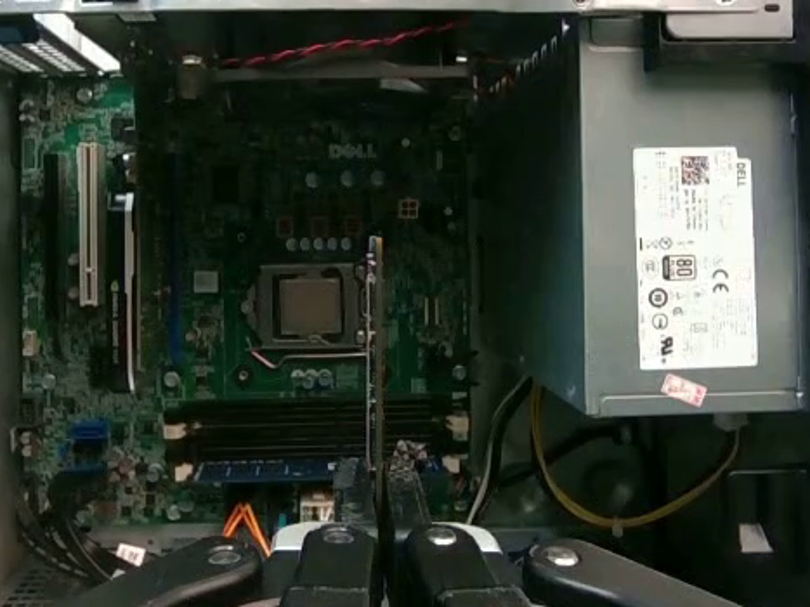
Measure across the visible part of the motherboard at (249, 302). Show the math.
Actual span ~ 24.3 cm
Edges: (23, 299), (471, 306)
Span in the image = sqrt((471 - 23)**2 + (306 - 299)**2) = 448 px
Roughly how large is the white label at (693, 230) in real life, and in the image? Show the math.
Actual span ~ 7.7 cm
Edges: (691, 148), (698, 368)
Span in the image = sqrt((698 - 691)**2 + (368 - 148)**2) = 220 px
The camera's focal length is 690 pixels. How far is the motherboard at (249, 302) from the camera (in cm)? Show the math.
Distance = focal length * actual span / span in the image = 690 * 24.3 / 448 = 37.4 cm
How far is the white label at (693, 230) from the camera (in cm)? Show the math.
Distance = focal length * actual span / span in the image = 690 * 7.7 / 220 = 24.1 cm
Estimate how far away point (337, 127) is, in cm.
37.8
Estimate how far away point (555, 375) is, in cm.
26.8
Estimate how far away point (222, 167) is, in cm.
37.5
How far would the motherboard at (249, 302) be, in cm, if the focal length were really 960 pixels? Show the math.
Distance = focal length * actual span / span in the image = 960 * 24.3 / 448 = 52.1 cm
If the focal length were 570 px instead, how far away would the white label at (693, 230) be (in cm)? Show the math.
Distance = focal length * actual span / span in the image = 570 * 7.7 / 220 = 19.9 cm
